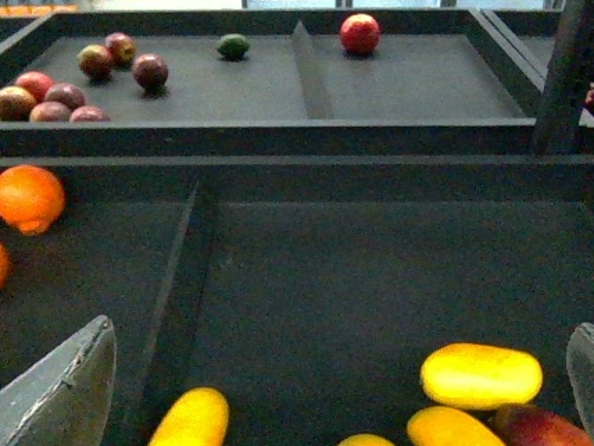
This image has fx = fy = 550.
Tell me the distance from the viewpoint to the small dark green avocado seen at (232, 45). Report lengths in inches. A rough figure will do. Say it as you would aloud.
fifty-five inches
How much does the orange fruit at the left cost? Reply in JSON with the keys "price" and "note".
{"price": null, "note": "The photo doesn't show a price for the orange fruit, so I can't tell."}
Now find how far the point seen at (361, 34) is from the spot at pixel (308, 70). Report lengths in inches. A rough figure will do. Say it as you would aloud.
eight inches
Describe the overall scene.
Dark, divided trays hold loose, colorful produce, with yellow oblong items in the near tray and an orange fruit at the left. The far tray has a group of dark reddish-purple round fruits, a small green one and a red one. Grey gripper fingers show at the lower left and right edges.
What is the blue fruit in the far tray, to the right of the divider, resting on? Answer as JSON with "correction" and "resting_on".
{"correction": "The fruit to the right of the divider in the far tray is red, not blue.", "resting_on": "the dark floor of the tray"}
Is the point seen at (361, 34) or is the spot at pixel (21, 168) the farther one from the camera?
the point seen at (361, 34)
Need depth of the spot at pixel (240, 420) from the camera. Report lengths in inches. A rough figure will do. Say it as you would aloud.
twenty-two inches
